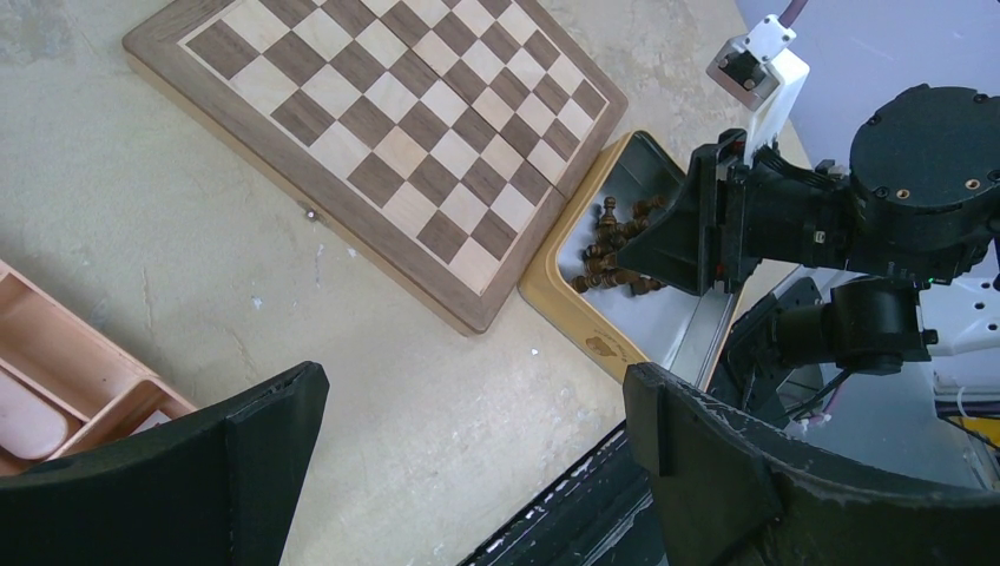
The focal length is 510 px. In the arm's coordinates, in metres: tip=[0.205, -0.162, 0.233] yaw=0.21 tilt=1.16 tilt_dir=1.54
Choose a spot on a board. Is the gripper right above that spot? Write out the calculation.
Board: at (414, 109)
Going straight down, the gripper lands at: (338, 402)
Gap right in the image ≈ 0.030 m
Gap up in the image ≈ 0.214 m
Image right, in the arm's axes = (cos(yaw), sin(yaw)) = (cos(0.21), sin(0.21)) = (0.978, 0.208)
Image up, in the arm's axes = (-sin(yaw), cos(yaw)) = (-0.208, 0.978)
Move = gap right × image right + gap up × image up = 0.030 × (0.978, 0.208) + 0.214 × (-0.208, 0.978) = (-0.015, 0.216) m
Target = tip + move = (0.205, -0.162) + (-0.015, 0.216) = (0.190, 0.054) m
Distance to move = √((-0.015)² + 0.216²) = 0.217 m
Lined up (within 0.02 m)? 0.217 ≥ 0.02, so no
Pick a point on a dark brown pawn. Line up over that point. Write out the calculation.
Dark brown pawn: at (644, 206)
Going straight down, the gripper lands at: (338, 402)
Gap right in the image ≈ 0.267 m
Gap up in the image ≈ 0.191 m
Image right, in the arm's axes = (cos(yaw), sin(yaw)) = (cos(0.21), sin(0.21)) = (0.978, 0.208)
Image up, in the arm's axes = (-sin(yaw), cos(yaw)) = (-0.208, 0.978)
Move = gap right × image right + gap up × image up = 0.267 × (0.978, 0.208) + 0.191 × (-0.208, 0.978) = (0.221, 0.242) m
Target = tip + move = (0.205, -0.162) + (0.221, 0.242) = (0.426, 0.080) m
Distance to move = √(0.221² + 0.242²) = 0.328 m
Lined up already (within 0.02 m)? 0.328 ≥ 0.02, so no
